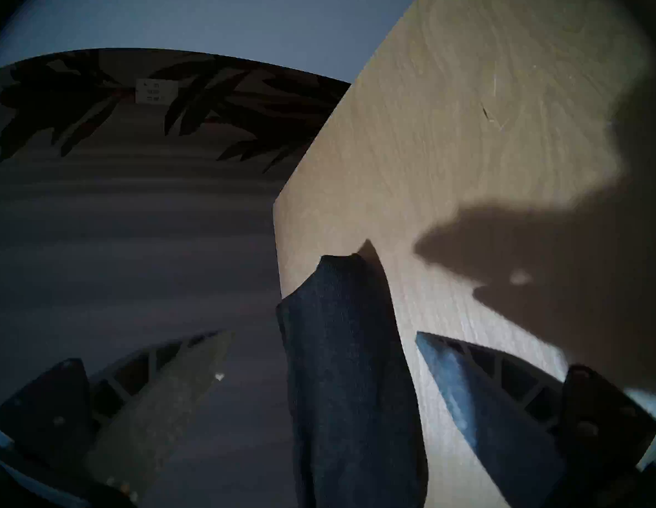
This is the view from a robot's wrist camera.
Quick one: depth of pixel x=447, y=140?
About 159 mm
Give me the direct distance from pixel x=447, y=140 to pixel x=241, y=451.
About 1023 mm
Please estimate how far pixel x=220, y=76 lies from pixel x=351, y=347.
About 891 mm
Pixel x=467, y=242 from pixel x=364, y=200, distance?
About 110 mm
Tell me if pixel x=220, y=76 is nearer to the camera than 1000 mm. (Y/N)
Y
